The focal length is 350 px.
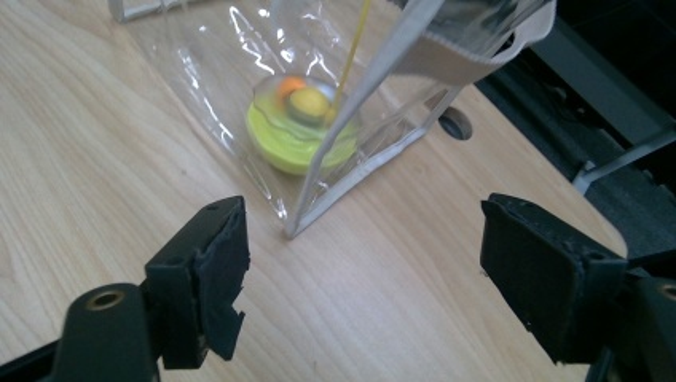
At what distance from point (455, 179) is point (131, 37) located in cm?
32.9

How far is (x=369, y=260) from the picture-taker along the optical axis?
281 millimetres

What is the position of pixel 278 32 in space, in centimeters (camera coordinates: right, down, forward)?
(-6.2, -16.7, 36.3)

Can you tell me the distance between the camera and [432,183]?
1.129ft

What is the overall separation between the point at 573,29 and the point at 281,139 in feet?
5.50

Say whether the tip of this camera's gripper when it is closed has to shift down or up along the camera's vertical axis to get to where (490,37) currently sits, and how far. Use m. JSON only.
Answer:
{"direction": "up", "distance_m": 0.081}

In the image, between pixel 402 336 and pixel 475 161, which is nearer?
pixel 402 336

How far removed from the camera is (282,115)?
0.25 metres

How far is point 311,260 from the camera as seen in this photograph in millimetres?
264

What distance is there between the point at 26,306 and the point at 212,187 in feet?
0.41

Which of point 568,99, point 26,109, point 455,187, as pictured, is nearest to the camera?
point 26,109

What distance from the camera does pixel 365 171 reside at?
1.007 ft

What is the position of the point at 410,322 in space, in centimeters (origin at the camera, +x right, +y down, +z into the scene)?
(5.7, 10.3, 27.0)

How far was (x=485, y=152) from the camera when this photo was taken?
39.8cm

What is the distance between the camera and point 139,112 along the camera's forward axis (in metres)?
0.27

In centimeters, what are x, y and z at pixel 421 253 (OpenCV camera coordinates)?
(7.3, 5.5, 30.2)

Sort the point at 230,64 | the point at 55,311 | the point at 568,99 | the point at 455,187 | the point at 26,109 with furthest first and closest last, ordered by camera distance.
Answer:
the point at 568,99, the point at 455,187, the point at 230,64, the point at 26,109, the point at 55,311

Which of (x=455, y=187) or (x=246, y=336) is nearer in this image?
(x=246, y=336)

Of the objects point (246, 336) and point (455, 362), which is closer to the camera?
point (246, 336)

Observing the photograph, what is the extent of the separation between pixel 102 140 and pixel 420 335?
10.91 inches

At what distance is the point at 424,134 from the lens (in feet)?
1.22

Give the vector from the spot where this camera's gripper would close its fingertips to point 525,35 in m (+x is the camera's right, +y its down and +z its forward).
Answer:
(0.102, -0.098, 0.090)

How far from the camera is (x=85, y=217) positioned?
0.731 ft

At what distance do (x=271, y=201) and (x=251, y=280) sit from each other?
64 millimetres

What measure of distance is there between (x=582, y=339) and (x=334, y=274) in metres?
0.21

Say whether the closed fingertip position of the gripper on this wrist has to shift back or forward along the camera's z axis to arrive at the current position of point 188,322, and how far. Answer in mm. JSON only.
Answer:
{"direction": "back", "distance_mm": 46}

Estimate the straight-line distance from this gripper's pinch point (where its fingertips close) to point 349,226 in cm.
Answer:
17.8
